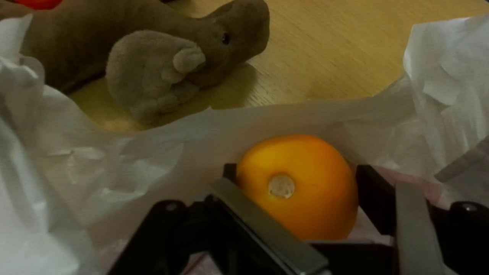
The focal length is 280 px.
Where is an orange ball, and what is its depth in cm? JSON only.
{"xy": [296, 178], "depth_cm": 15.2}
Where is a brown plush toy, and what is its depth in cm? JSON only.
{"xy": [75, 31], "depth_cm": 18.2}
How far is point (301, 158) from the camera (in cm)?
15.6
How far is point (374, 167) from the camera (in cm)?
18.6
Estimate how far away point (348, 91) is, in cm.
25.2
